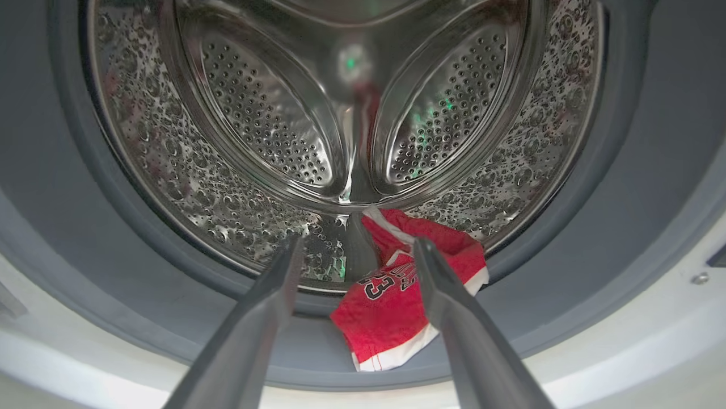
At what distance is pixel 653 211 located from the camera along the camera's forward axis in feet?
0.36

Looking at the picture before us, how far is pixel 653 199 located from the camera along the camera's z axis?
0.11 m

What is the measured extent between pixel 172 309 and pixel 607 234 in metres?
0.23

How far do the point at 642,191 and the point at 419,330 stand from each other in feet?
0.43

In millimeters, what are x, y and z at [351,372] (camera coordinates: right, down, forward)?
(-7, 91, 163)

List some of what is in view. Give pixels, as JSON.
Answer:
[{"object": "grey rubber ring", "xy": [51, 198]}, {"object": "steel drum", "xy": [255, 125]}, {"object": "red garment", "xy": [391, 318]}]

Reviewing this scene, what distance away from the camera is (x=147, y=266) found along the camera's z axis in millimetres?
160

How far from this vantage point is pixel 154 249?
17.3 cm

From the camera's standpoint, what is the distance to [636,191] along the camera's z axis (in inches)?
4.65

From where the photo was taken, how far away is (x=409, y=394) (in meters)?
0.20

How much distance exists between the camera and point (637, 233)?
0.12 meters

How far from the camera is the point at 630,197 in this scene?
0.396 ft

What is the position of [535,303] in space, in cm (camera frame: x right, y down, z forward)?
(9.1, 4.5, 14.5)

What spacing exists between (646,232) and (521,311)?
67 mm
